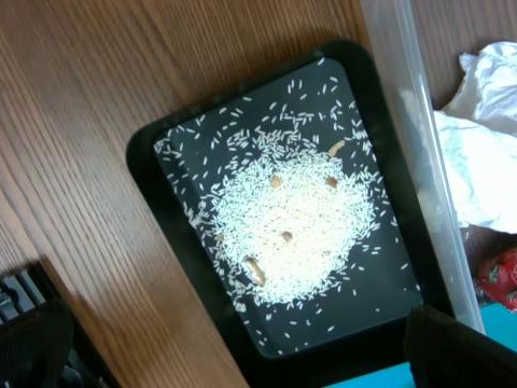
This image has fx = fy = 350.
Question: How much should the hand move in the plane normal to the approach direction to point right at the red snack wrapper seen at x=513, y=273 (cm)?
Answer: 21.4 centimetres right / 10.2 centimetres down

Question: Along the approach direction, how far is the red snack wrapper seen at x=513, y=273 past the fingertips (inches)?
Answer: around 5.8 inches

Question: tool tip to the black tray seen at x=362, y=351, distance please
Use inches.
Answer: around 11.2 inches

